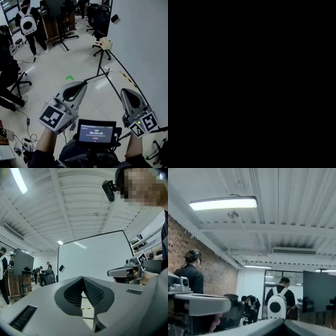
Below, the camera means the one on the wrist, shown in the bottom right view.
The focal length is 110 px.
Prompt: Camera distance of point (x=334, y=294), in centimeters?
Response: ~180.4 centimeters

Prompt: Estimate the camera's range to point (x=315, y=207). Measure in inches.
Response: ~78.0 inches

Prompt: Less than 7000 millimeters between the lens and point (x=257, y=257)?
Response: Yes

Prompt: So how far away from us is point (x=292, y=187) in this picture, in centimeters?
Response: ~172.8 centimeters

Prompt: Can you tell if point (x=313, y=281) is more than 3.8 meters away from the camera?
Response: No

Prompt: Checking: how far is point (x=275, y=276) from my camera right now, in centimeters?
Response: ~474.1 centimeters

